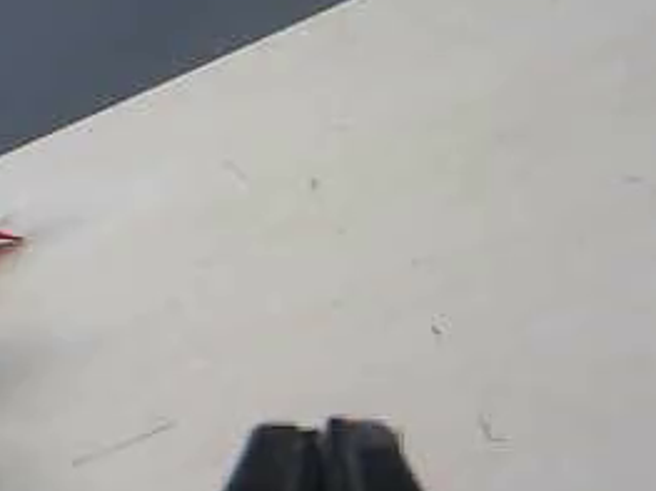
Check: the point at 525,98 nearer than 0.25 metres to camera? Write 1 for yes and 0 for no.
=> 0
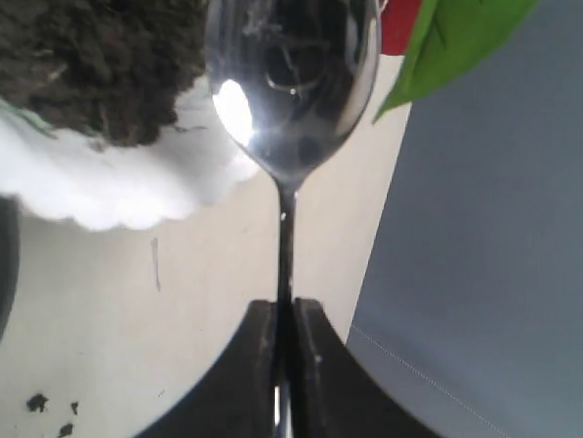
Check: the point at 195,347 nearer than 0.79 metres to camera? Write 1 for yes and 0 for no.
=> 1
